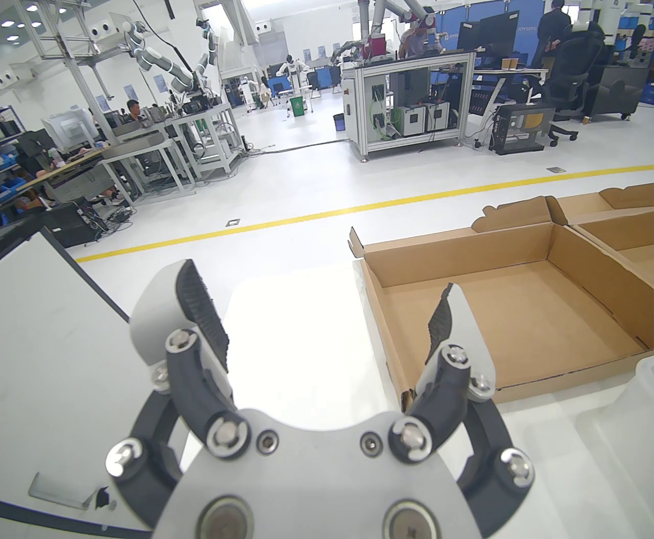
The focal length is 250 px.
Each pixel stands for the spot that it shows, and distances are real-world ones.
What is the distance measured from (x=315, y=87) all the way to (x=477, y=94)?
4440 mm

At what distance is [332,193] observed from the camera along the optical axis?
7.800 feet

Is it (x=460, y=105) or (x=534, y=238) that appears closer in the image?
(x=534, y=238)

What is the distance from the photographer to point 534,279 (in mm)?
367

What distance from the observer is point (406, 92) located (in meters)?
2.722

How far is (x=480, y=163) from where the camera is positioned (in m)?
2.358

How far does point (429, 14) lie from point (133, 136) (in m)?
3.788

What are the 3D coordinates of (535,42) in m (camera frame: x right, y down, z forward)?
(3.096, -3.305, 3.045)

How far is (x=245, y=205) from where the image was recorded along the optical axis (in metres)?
2.539

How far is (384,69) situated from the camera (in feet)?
7.758

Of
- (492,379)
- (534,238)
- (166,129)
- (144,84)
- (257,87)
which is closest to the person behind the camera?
(492,379)

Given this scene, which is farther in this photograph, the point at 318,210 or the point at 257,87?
the point at 257,87

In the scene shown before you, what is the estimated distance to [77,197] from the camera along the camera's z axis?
8.936ft

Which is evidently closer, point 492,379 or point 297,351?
point 492,379

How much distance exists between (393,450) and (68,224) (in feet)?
11.844

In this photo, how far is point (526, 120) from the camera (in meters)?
2.309

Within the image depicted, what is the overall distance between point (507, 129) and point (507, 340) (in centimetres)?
305.6

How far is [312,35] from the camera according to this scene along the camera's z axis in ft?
15.329

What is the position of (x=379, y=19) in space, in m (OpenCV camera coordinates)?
(0.628, -2.649, 2.368)

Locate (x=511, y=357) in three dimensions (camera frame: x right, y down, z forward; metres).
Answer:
(0.234, 0.103, 0.286)

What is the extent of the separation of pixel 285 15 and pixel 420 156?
459.7cm

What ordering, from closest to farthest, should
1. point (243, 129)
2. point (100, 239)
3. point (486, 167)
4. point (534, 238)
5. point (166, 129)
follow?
1. point (534, 238)
2. point (486, 167)
3. point (100, 239)
4. point (166, 129)
5. point (243, 129)

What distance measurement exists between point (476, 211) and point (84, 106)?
5196mm
